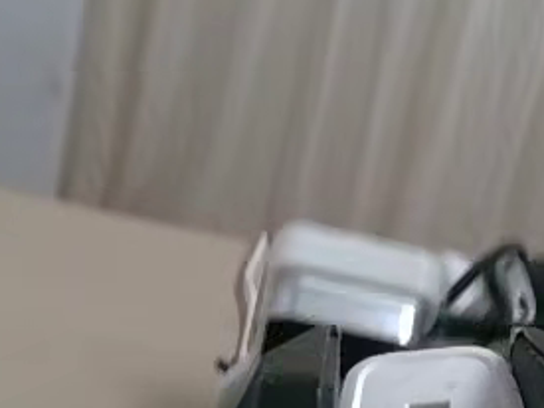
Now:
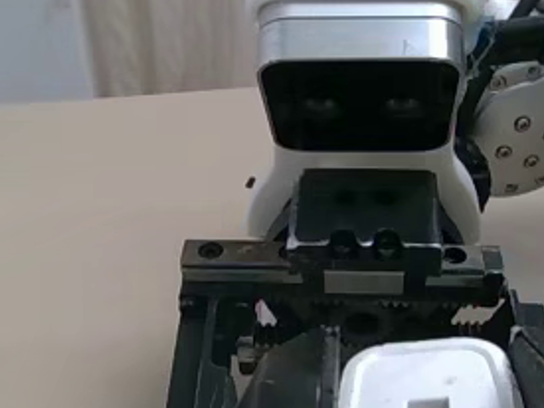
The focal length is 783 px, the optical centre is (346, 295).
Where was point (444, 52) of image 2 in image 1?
[408, 336]
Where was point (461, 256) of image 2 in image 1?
out of view
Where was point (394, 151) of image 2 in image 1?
hidden
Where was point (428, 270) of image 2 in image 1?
out of view
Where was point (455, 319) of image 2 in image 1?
out of view
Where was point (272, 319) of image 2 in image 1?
out of view
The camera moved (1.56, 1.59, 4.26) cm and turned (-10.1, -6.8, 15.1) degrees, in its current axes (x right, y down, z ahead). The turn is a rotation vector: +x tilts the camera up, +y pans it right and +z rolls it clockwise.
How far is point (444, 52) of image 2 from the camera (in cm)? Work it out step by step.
Same point in image 1: (408, 336)
Lens distortion: small
Without the rotation = (408, 336) rotated by (10.1, 6.8, -15.1) degrees = (493, 168)
Disparity in y = 168 - 52 = 116 px
Pixels from centre = 168 - 295 = -127 px
Depth = (focal length * move down - pixels from centre * move ahead) / disparity = (783 * 1.59 - (-127) * 4.26) / 116 = (1244.97 - (-541.02)) / 116 = 1785.99 / 116 = 15.4 cm
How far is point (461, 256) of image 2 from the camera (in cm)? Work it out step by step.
Same point in image 1: out of view, so can't triangulate
Estimated depth ~ 18.6 cm
